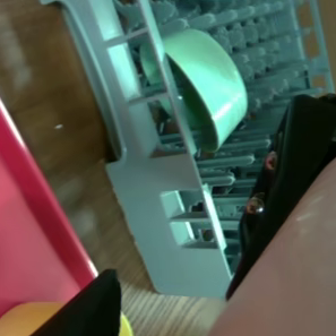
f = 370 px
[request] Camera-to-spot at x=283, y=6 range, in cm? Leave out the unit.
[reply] 62.4
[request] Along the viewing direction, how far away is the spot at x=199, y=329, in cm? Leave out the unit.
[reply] 46.2
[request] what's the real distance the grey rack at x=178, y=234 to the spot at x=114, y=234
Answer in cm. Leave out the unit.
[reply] 6.4
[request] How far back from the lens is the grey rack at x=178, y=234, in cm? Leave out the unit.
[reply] 35.6
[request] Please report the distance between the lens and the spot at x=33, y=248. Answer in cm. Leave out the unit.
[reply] 30.2
